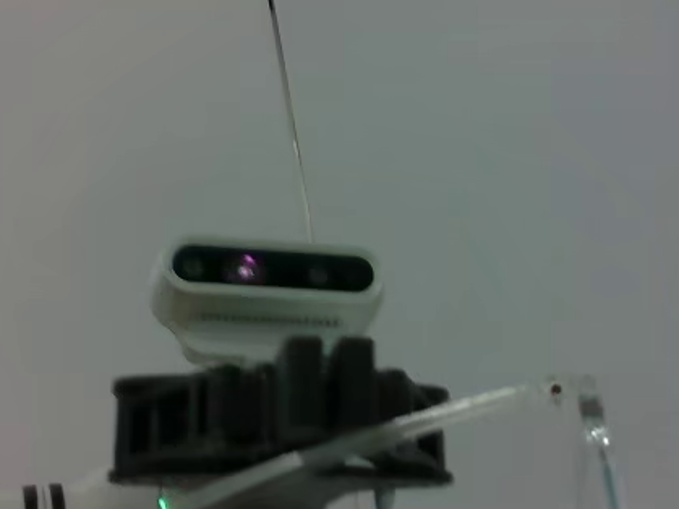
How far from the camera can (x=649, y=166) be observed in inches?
33.67

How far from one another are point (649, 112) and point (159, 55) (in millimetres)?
422

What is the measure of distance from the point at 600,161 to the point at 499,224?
0.343 feet

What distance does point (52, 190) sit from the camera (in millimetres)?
820

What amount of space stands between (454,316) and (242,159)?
0.223 m

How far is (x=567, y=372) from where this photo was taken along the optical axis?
0.831 meters

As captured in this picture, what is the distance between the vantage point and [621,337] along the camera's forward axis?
33.00 inches

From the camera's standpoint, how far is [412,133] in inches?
33.09

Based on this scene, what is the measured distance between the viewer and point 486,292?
833 millimetres

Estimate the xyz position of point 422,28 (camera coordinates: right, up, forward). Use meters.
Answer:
(0.071, 0.193, 0.848)

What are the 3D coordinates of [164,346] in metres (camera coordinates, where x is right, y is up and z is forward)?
(-0.145, -0.076, 0.811)

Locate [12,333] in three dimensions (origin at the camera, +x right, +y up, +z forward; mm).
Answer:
(-267, -64, 807)

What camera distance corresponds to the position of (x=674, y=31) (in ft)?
2.846

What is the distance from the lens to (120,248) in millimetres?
818

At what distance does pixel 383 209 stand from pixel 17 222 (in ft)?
0.993

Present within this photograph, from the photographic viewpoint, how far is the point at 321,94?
0.838 meters

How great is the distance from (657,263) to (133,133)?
45.9cm

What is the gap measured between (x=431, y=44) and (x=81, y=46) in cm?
29.3
